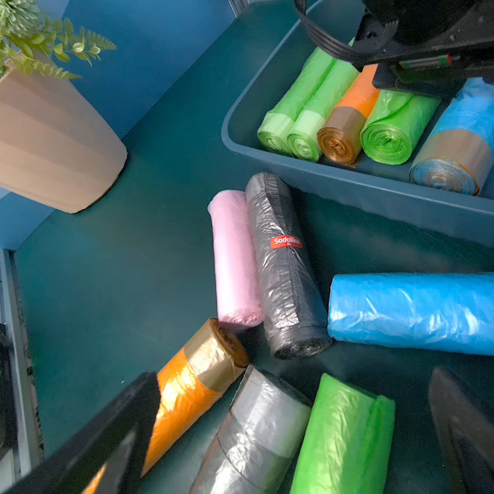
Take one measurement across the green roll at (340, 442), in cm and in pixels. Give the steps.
Actual span ≈ 4.5 cm
Edge pixels: (305, 433), (389, 455)
Span in pixels = √((389 − 305)² + (455 − 433)²) = 87 px
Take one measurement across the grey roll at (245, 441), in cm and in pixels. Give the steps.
Actual span ≈ 4.7 cm
Edge pixels: (219, 429), (290, 463)
Span in pixels = √((290 − 219)² + (463 − 429)²) = 79 px
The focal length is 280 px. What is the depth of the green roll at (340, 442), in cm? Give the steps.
Depth = focal length × actual span ÷ span in pixels = 280 × 4.5 ÷ 87 = 14.5 cm
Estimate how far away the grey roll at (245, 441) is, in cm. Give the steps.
Depth = focal length × actual span ÷ span in pixels = 280 × 4.7 ÷ 79 = 16.7 cm
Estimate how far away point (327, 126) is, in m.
0.259
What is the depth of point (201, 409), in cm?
20.7
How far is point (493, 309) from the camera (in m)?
0.146
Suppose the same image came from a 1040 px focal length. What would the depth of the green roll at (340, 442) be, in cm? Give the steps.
Depth = focal length × actual span ÷ span in pixels = 1040 × 4.5 ÷ 87 = 53.8 cm
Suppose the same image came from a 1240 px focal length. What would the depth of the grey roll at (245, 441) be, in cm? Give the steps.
Depth = focal length × actual span ÷ span in pixels = 1240 × 4.7 ÷ 79 = 73.8 cm
